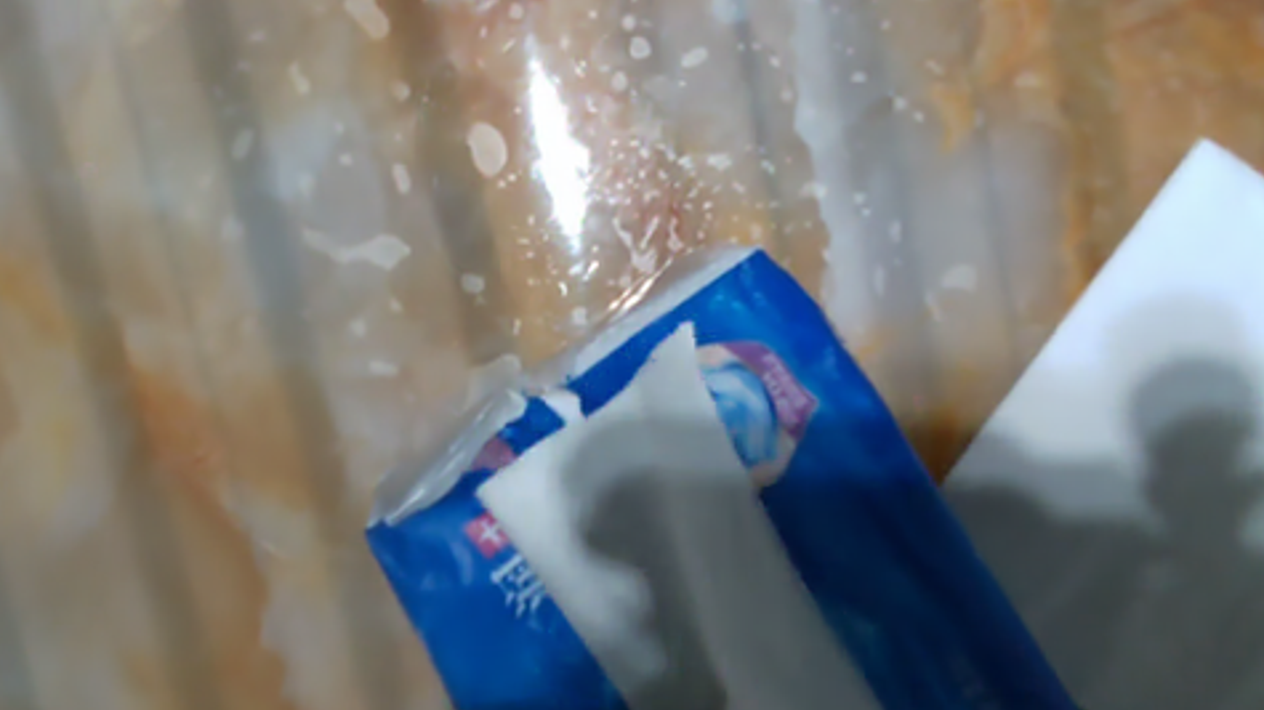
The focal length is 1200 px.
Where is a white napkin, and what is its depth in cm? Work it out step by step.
Pixel: (624, 503)
Edge pixels: (596, 657), (785, 559)
Span in pixels = sqrt((785 - 596)^2 + (657 - 559)^2) = 213 px
True span: about 3.9 cm
Depth = focal length * true span / span in pixels = 1200 * 3.9 / 213 = 22.0 cm
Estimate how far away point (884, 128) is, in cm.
26.3
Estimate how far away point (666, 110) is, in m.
0.265
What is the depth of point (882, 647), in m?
0.235
